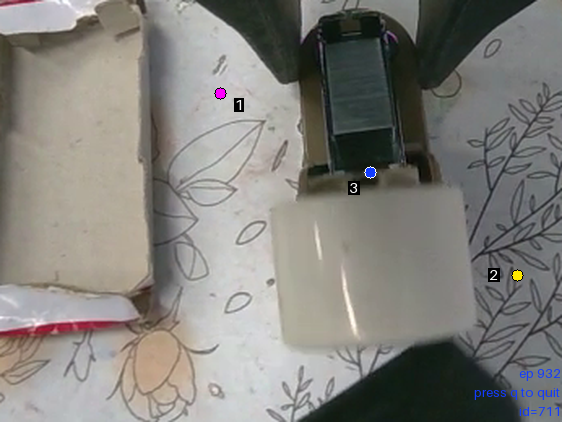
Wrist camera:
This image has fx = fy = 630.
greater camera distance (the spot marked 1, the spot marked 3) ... the spot marked 1
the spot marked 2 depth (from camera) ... 0.132 m
